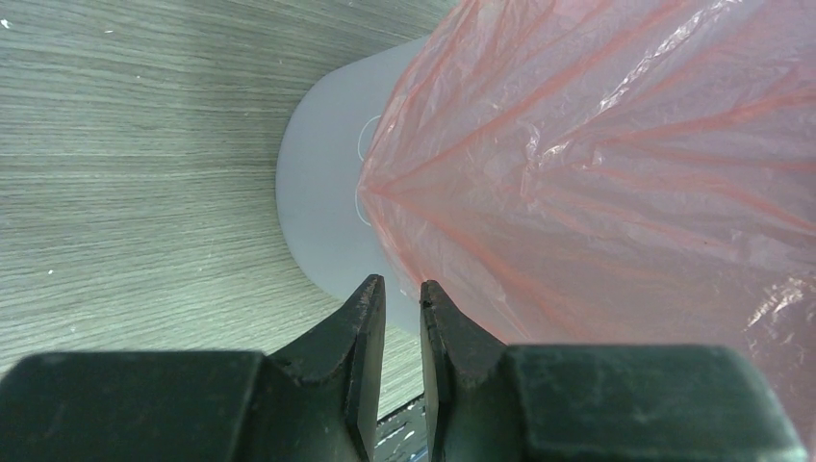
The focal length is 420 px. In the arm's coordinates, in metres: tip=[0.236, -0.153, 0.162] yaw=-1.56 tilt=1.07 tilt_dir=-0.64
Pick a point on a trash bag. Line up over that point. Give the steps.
Trash bag: pixel (587, 182)
Where the gripper would land: (217, 246)
Gap right in the image ≈ 0.019 m
Gap up in the image ≈ 0.036 m
Image right, in the arm's axes = (cos(yaw), sin(yaw)) = (cos(-1.56), sin(-1.56)) = (0.011, -1.000)
Image up, in the arm's axes = (-sin(yaw), cos(yaw)) = (1.000, 0.011)
Move = gap right × image right + gap up × image up = 0.019 × (0.011, -1.000) + 0.036 × (1.000, 0.011) = (0.036, -0.019) m
New position = tip + move = (0.236, -0.153) + (0.036, -0.019) = (0.272, -0.172) m
Distance to move = √(0.036² + (-0.019)²) = 0.041 m
Lined up to begin with (within 0.02 m)? 0.041 ≥ 0.02, so no
